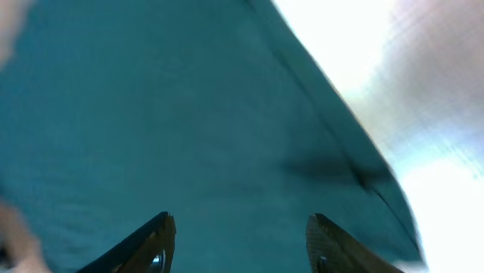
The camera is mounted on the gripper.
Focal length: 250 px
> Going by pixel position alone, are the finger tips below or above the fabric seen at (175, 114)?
Below.
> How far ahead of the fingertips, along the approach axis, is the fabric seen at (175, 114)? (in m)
About 0.133 m.
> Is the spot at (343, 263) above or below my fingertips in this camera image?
Below.
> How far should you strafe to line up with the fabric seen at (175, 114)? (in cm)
5.7 cm to the left.
